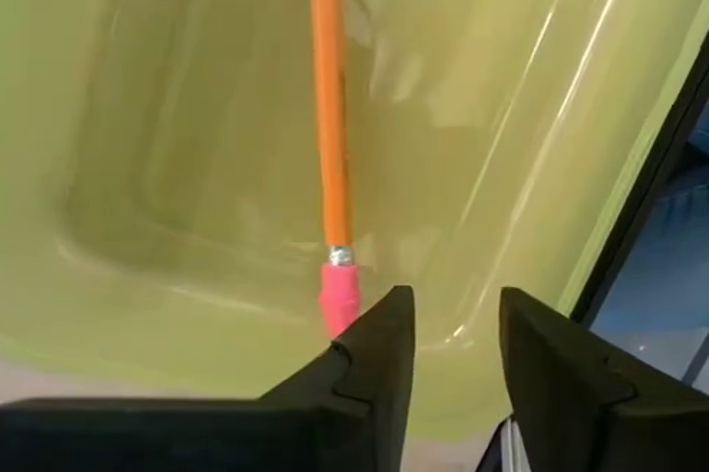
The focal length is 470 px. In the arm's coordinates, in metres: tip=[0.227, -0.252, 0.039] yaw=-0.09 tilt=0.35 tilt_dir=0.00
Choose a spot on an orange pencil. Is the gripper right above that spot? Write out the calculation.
Orange pencil: at (330, 125)
Spot straight below the gripper: (392, 233)
Error right in the image ≈ -0.022 m
Error up in the image ≈ 0.039 m
Image right, in the arm's axes = (cos(yaw), sin(yaw)) = (cos(-0.09), sin(-0.09)) = (0.996, -0.090)
Image up, in the arm's axes = (-sin(yaw), cos(yaw)) = (0.090, 0.996)
Move = error right × image right + error up × image up = -0.022 × (0.996, -0.090) + 0.039 × (0.090, 0.996) = (-0.018, 0.041) m
Goal = tip + move = (0.227, -0.252) + (-0.018, 0.041) = (0.209, -0.211) m
Length of the move = √((-0.018)² + 0.041²) = 0.045 m
Lined up (within 0.02 m)? 0.045 ≥ 0.02, so no
